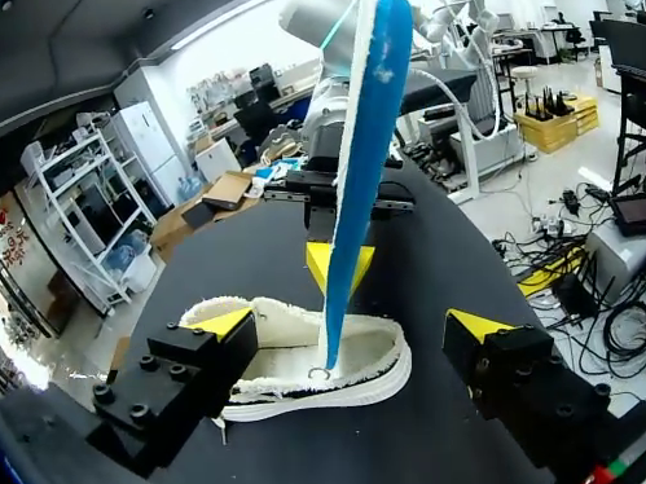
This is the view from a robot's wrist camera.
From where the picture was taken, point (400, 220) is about 404mm away.
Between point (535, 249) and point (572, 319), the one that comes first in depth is point (572, 319).
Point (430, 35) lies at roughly 939mm from the camera.
